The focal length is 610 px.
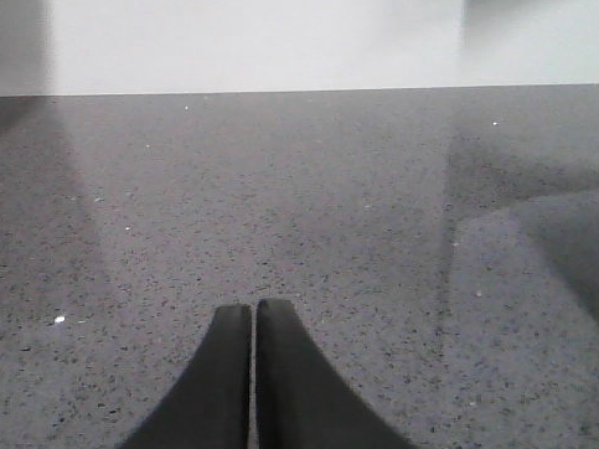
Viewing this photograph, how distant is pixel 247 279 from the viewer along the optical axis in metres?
0.328

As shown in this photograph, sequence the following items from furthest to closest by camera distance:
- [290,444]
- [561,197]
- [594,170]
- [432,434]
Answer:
[594,170]
[561,197]
[432,434]
[290,444]

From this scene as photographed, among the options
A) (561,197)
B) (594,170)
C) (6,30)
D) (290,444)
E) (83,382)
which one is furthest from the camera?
(6,30)

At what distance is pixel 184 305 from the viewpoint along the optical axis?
307mm

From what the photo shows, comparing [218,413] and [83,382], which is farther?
[83,382]

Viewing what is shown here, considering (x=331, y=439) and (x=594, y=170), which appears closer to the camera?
(x=331, y=439)

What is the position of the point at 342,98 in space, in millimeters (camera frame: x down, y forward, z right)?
(-128, 624, 44)

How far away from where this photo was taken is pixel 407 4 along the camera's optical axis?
2.015ft

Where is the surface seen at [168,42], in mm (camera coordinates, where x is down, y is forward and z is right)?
(-192, 630, -138)

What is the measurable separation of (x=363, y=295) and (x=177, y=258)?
0.108m

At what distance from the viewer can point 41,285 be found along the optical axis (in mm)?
324

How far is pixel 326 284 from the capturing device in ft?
1.066

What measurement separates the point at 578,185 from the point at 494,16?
0.259 m

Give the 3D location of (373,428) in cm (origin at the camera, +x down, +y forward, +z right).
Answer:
(2.5, 7.8, 0.9)

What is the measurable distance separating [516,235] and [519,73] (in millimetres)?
333

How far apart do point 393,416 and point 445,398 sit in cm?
2.4

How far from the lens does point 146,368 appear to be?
0.876ft

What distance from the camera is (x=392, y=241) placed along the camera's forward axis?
36.6 centimetres

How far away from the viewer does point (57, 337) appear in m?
0.286

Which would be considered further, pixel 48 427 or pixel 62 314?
pixel 62 314

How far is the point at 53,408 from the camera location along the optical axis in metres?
0.247

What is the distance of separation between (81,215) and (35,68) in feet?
1.069

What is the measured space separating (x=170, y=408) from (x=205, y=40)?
59.5 cm
